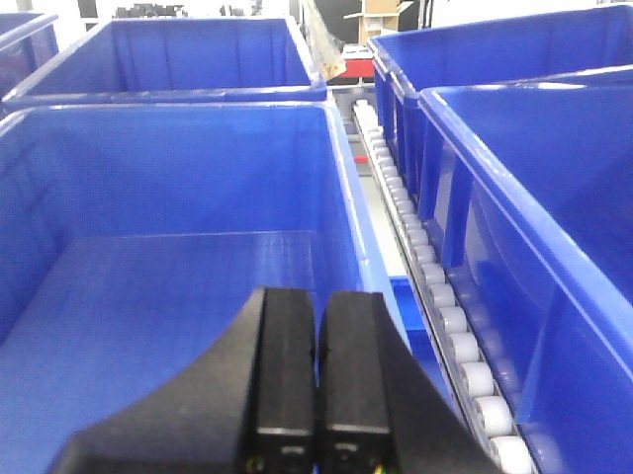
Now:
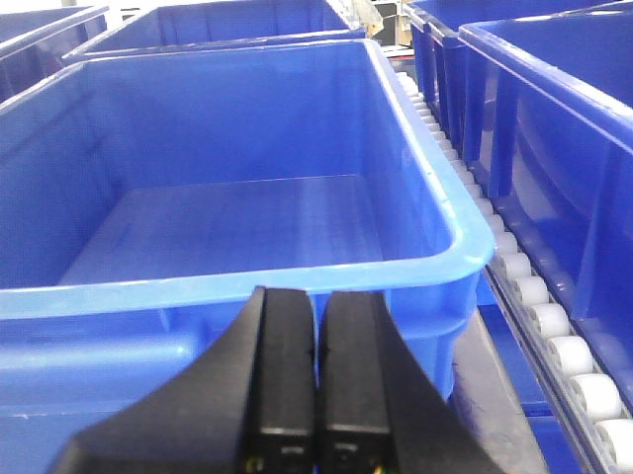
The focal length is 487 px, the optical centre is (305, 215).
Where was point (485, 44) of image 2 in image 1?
[443, 123]
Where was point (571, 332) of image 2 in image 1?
[513, 432]
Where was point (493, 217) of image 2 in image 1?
[443, 287]
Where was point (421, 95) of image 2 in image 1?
[381, 129]
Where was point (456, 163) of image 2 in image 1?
[411, 218]
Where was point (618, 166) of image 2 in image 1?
[565, 299]
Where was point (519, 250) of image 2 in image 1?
[468, 329]
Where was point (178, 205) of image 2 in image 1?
[126, 261]
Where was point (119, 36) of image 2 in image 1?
[66, 67]
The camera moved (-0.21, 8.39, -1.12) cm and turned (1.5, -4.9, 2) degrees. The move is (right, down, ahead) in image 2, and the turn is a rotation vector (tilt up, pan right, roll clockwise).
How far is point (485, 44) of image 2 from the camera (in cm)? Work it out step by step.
In image 1: (443, 123)
Lens distortion: small
With the camera's turn undone = (443, 123) rotated by (-1.5, 4.9, -2) degrees = (485, 128)
Shift in y = 128 - 44 = 84 px
Pixels from centre = 128 - 215 = -87 px
Depth = (focal length · move down - pixels from centre · move ahead) / shift = (487 · 8.39 - (-87) · (-1.12)) / 84 = (4085.93 - 97.44) / 84 = 3988.49 / 84 = 47.5 cm
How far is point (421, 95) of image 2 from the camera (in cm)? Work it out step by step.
In image 1: (381, 129)
Lens distortion: small
With the camera's turn undone = (381, 129) rotated by (-1.5, 4.9, -2) degrees = (421, 137)
Shift in y = 137 - 95 = 42 px
Pixels from centre = 137 - 215 = -78 px
Depth = (focal length · move down - pixels from centre · move ahead) / shift = (487 · 8.39 - (-78) · (-1.12)) / 42 = (4085.93 - 87.36) / 42 = 3998.57 / 42 = 95.2 cm
